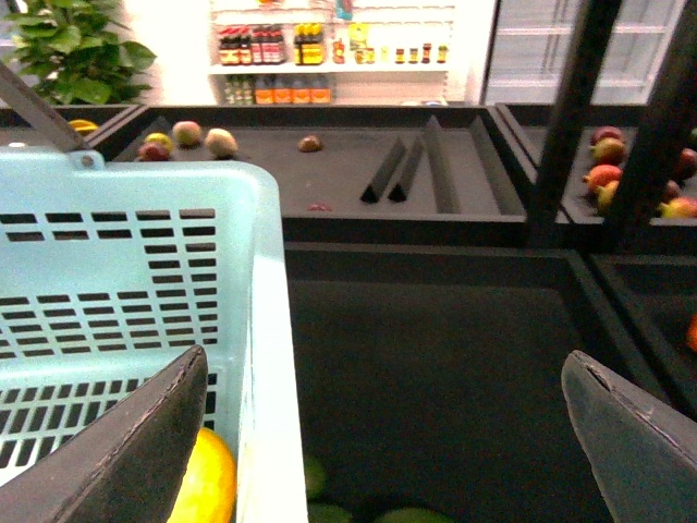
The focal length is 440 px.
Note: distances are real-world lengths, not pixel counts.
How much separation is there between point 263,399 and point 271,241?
104mm

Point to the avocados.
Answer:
(418,517)

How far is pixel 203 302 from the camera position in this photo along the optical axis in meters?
0.369

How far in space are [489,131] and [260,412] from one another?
1208 mm

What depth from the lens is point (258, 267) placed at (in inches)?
9.46

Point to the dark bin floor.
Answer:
[436, 360]

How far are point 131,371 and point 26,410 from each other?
0.086 m

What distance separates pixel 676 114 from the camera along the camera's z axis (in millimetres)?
623

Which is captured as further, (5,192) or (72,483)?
(5,192)

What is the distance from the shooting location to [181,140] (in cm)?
133.3

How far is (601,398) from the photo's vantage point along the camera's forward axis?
0.283 feet

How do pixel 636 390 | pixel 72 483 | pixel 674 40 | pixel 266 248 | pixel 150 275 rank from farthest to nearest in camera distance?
pixel 674 40 → pixel 150 275 → pixel 266 248 → pixel 636 390 → pixel 72 483

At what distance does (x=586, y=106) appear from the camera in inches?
26.58

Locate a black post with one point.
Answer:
[565, 120]

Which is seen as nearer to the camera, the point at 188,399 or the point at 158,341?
the point at 188,399

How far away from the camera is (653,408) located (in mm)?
78

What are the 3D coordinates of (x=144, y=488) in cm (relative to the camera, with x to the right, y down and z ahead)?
(-3.6, 3.9, 7.5)

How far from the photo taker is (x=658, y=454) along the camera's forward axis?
0.073m

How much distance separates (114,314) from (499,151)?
3.298 ft

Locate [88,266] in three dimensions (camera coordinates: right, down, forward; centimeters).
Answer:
(-19.8, 0.0, 32.8)
